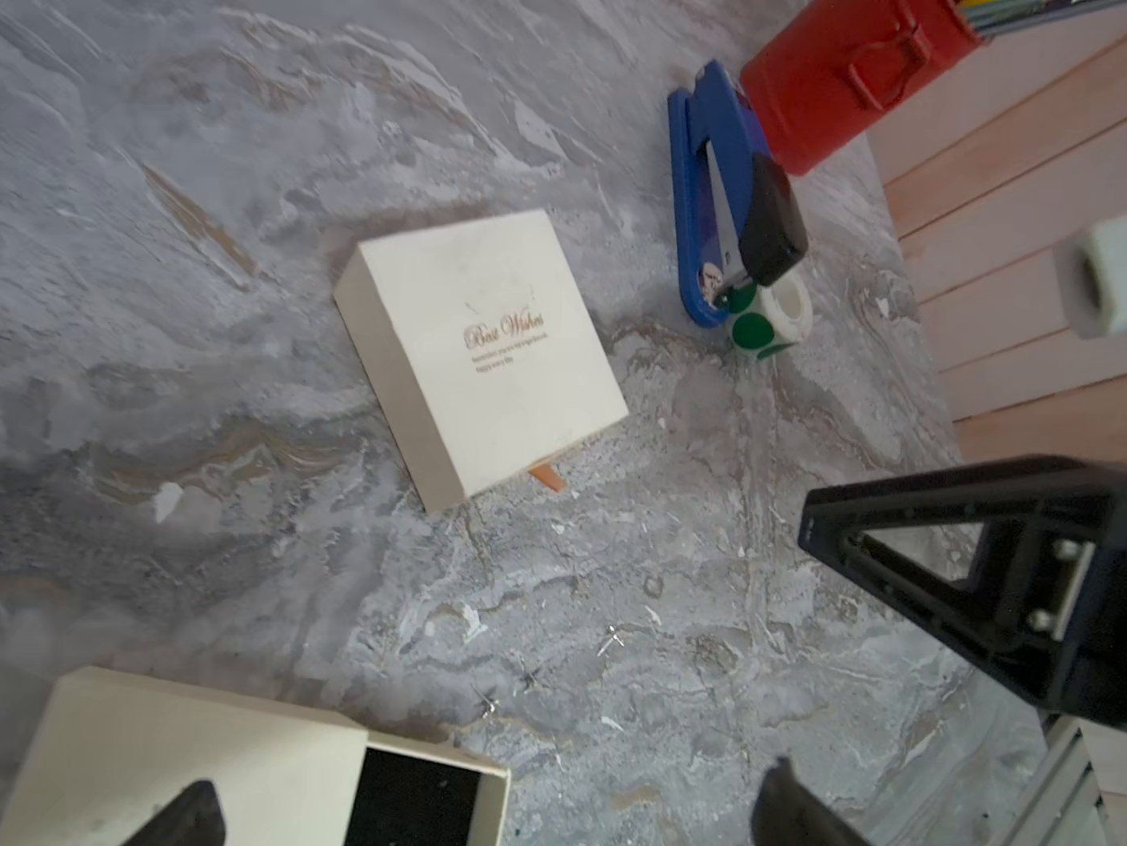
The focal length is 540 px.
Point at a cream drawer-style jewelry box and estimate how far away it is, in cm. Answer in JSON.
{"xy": [461, 308], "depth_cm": 19.9}
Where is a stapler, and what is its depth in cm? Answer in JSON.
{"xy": [733, 198], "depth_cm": 30.0}
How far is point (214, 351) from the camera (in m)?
0.188
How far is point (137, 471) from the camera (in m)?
0.171
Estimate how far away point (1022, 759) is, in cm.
43.1
